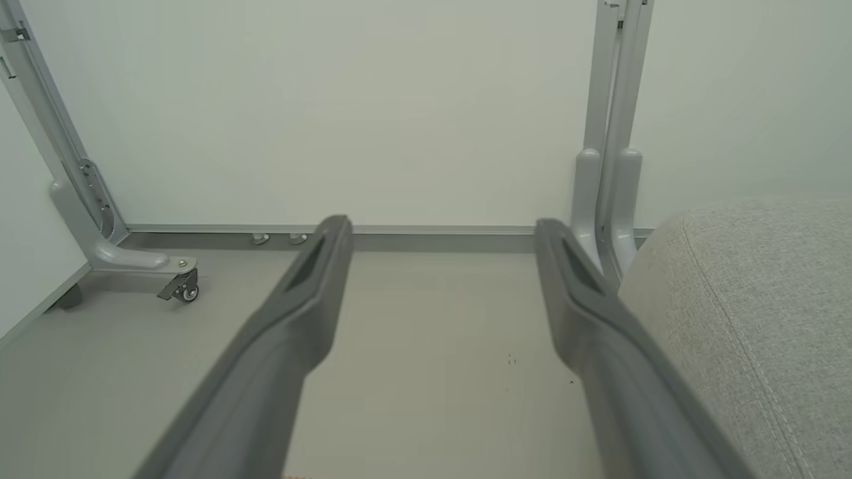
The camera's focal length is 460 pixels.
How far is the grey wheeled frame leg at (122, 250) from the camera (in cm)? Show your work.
Actual span ≈ 27.5 cm
Edges: (60, 214), (197, 295)
Span in pixels = √((197 - 60)² + (295 - 214)²) = 159 px
Distance from the camera = focal length × actual span / span in pixels = 460 × 27.5 / 159 = 79.6 cm
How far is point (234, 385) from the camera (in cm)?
6.8
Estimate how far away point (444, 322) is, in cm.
76.9
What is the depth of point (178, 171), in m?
0.888
